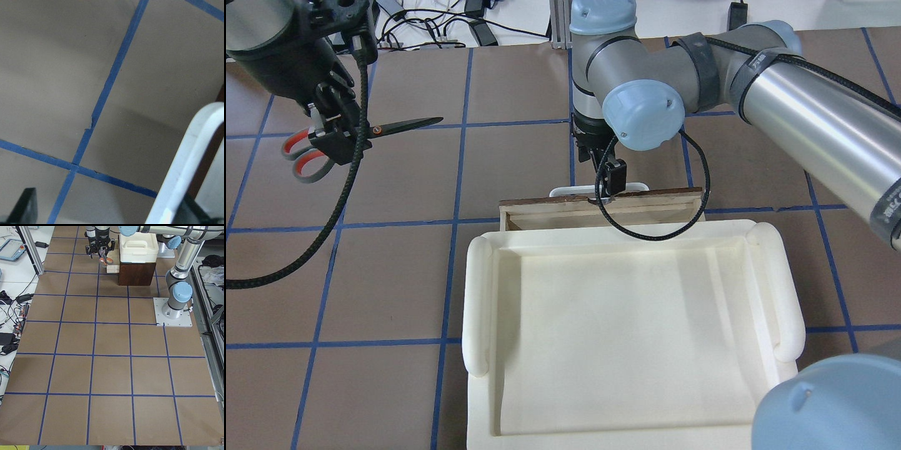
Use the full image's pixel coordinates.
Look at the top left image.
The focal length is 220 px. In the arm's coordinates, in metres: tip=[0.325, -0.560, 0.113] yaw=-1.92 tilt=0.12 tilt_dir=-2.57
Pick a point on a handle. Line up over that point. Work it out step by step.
Handle: at (188, 154)
Going straight down, the gripper lands at: (86, 143)
Offset right in the image ≈ 0.055 m
Offset up in the image ≈ 0.032 m (measured in the arm's xy plane; from this camera angle, the point appears below the landing spot)
Image right, in the arm's axes = (cos(yaw), sin(yaw)) = (cos(-1.92), sin(-1.92)) = (-0.342, -0.940)
Image up, in the arm's axes = (-sin(yaw), cos(yaw)) = (0.940, -0.342)
Move = offset right × image right + offset up × image up = 0.055 × (-0.342, -0.940) + 0.032 × (0.940, -0.342) = (0.011, -0.063) m
New position = tip + move = (0.325, -0.560) + (0.011, -0.063) = (0.336, -0.623) m
Length of the move = √(0.011² + (-0.063)²) = 0.064 m
Lined up before moving (within 0.02 m)? 0.064 ≥ 0.02, so no
